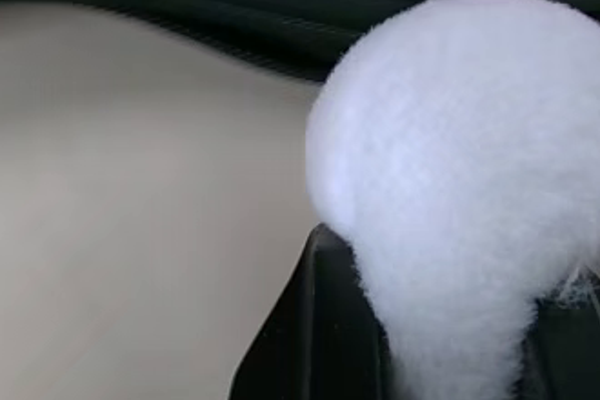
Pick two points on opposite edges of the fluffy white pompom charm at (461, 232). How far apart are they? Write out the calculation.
Actual size ≈ 3.0 cm
Edges: (310, 189), (584, 268)
Apparent size = sqrt((584 - 310)^2 + (268 - 189)^2) = 285 px
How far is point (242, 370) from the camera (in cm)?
6.4
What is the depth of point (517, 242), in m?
0.065
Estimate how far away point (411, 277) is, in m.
0.066
